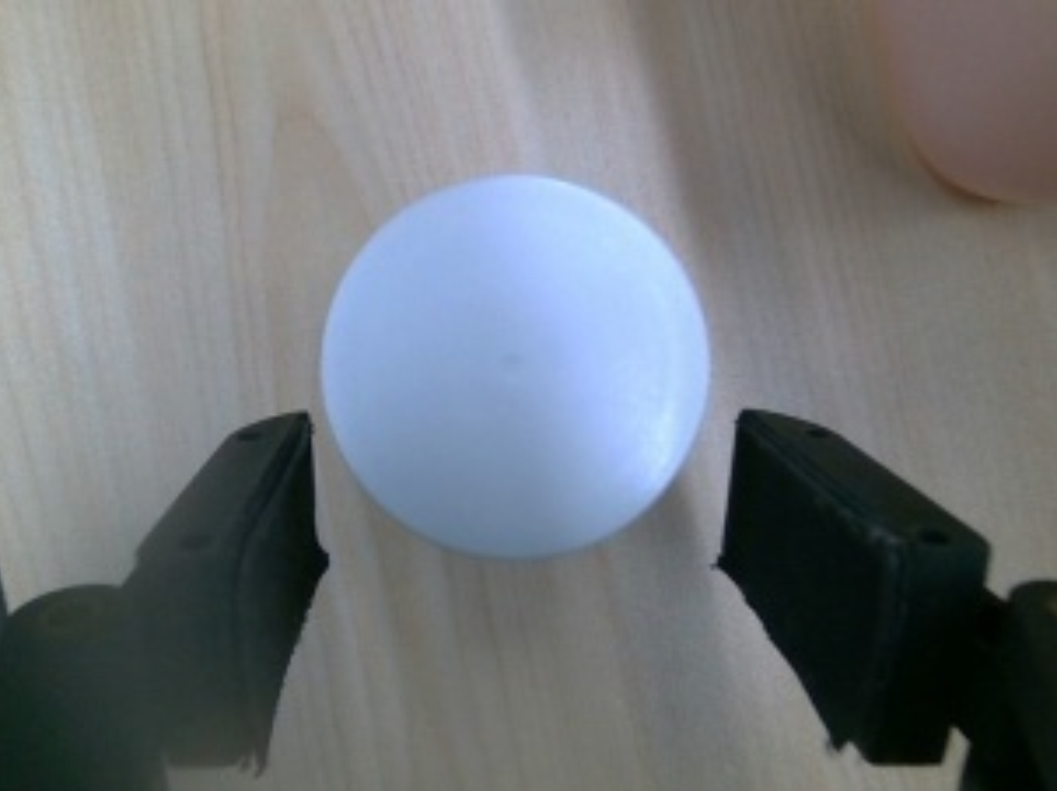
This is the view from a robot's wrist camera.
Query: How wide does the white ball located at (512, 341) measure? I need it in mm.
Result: 42mm
